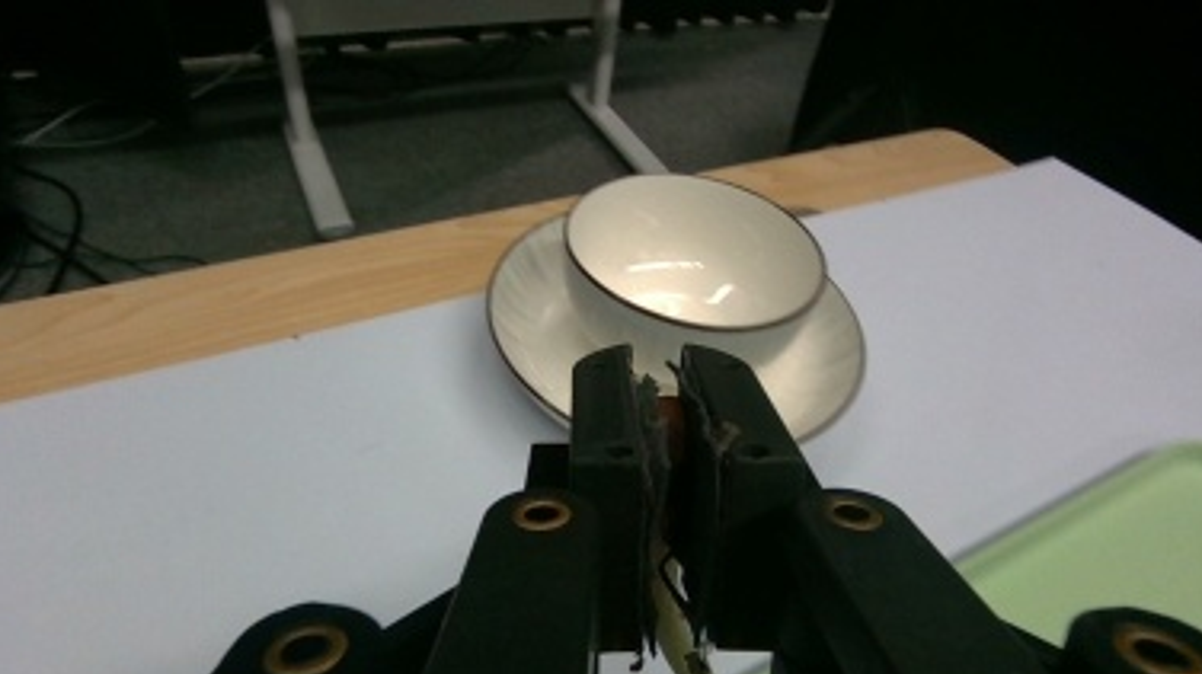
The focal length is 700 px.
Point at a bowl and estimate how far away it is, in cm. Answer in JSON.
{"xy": [698, 263], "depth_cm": 34.7}
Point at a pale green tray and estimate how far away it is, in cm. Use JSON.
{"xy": [1152, 541], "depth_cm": 30.7}
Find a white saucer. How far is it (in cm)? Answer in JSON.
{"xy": [810, 375], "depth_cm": 33.5}
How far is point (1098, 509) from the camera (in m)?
0.31
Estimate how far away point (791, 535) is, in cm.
7.4
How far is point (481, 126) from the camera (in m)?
1.79
